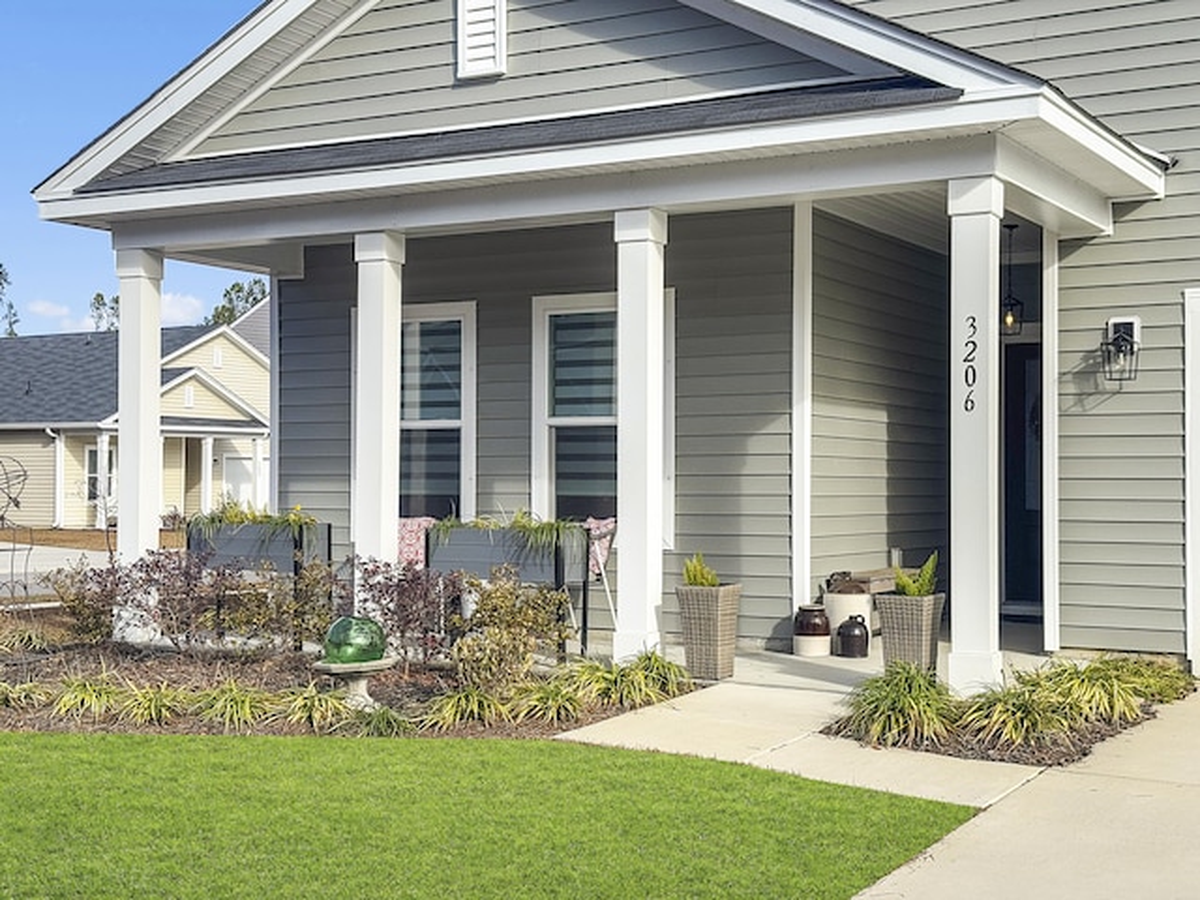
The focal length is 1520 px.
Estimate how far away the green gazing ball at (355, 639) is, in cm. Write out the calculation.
Endpoints: (324, 641), (386, 641)
Physical size ≈ 34.5 cm
Size in pixels = 386 - 324 = 62 px
Depth = focal length · physical size / size in pixels = 1520 · 34.5 / 62 = 845.8 cm
